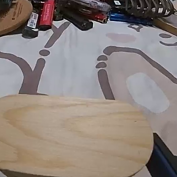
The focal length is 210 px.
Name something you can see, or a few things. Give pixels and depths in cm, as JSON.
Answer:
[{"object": "bedspread", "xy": [98, 57], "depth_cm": 26.2}, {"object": "pale oval wooden board", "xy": [65, 139], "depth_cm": 9.5}]

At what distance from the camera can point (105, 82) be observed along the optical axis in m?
0.230

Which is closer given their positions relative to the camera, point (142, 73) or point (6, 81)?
point (6, 81)

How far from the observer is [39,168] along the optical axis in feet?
0.283

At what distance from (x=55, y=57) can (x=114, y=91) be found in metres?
0.088

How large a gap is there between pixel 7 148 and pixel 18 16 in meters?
0.253

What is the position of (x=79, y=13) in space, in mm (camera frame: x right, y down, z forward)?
(-13, -129, 341)

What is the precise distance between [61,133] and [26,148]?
0.060 feet

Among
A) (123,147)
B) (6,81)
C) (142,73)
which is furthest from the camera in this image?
(142,73)

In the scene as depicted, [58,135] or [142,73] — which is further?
[142,73]

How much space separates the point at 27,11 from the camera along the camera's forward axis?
296 mm

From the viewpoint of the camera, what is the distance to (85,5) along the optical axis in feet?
1.068

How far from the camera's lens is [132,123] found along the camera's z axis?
0.339 feet

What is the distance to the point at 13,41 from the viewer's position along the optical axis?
0.889 feet

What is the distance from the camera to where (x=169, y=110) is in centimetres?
20.8

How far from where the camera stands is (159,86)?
236mm

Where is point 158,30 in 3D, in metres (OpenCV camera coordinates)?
(0.127, -0.101, 0.344)
